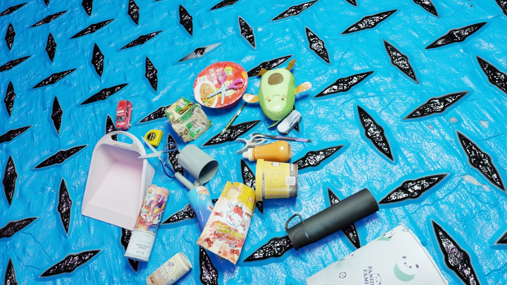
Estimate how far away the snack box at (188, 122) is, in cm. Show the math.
Opposite edges: (175, 102), (201, 135)
Actual size across the view ~ 13.9 cm
Apparent size = sqrt((201 - 175)**2 + (135 - 102)**2) = 42 px
Focal length ~ 360 px
Depth = focal length * actual size / apparent size = 360 * 13.9 / 42 = 119.1 cm
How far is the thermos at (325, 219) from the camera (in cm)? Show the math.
Opposite edges: (287, 235), (375, 199)
Actual size across the view ~ 25.1 cm
Apparent size = sqrt((375 - 287)**2 + (235 - 199)**2) = 95 px
Depth = focal length * actual size / apparent size = 360 * 25.1 / 95 = 95.1 cm
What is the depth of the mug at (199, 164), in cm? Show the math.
Opposite edges: (178, 154), (211, 179)
Actual size across the view ~ 12.7 cm
Apparent size = sqrt((211 - 178)**2 + (179 - 154)**2) = 41 px
Depth = focal length * actual size / apparent size = 360 * 12.7 / 41 = 111.5 cm
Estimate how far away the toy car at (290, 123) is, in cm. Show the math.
Opposite edges: (279, 132), (300, 112)
Actual size across the view ~ 9.2 cm
Apparent size = sqrt((300 - 279)**2 + (132 - 112)**2) = 29 px
Depth = focal length * actual size / apparent size = 360 * 9.2 / 29 = 114.2 cm
